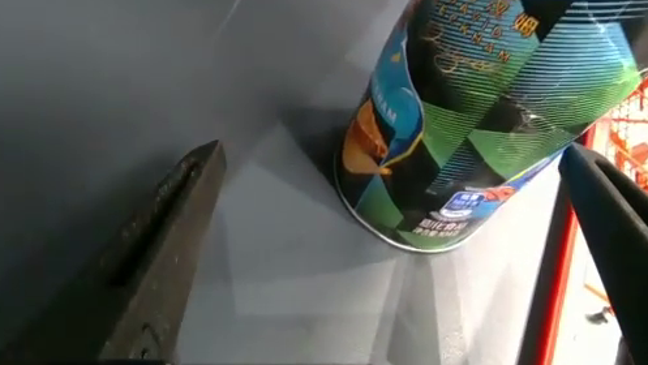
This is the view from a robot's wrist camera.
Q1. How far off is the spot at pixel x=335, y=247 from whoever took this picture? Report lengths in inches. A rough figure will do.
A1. 6 inches

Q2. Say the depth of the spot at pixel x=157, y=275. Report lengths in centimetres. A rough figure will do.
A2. 8 centimetres

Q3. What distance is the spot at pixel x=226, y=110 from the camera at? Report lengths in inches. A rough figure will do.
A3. 6 inches

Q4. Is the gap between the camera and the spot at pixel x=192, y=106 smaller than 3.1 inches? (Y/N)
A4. N

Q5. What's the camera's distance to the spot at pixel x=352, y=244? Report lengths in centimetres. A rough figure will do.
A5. 15 centimetres

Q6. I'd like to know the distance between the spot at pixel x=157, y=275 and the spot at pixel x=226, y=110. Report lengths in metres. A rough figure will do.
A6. 0.09 metres

